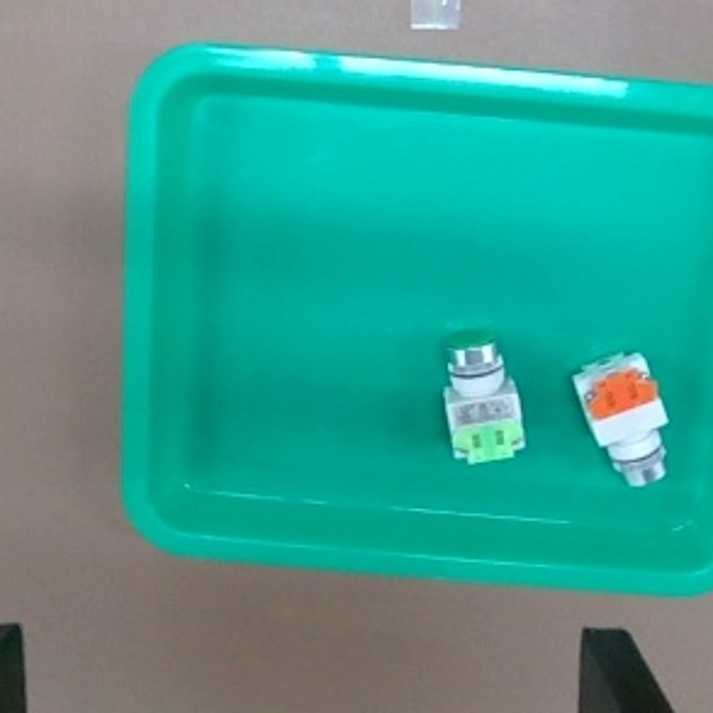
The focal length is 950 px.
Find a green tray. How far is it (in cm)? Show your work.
Position in the image: (334, 210)
Edges: (442, 575), (484, 69)
Size in the image = sqrt((484 - 442)^2 + (575 - 69)^2) = 508 px
Actual size ≈ 26.7 cm
Depth = focal length * actual size / size in the image = 950 * 26.7 / 508 = 49.9 cm
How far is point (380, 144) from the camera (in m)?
0.48
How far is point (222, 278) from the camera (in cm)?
49.5
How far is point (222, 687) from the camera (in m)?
0.56
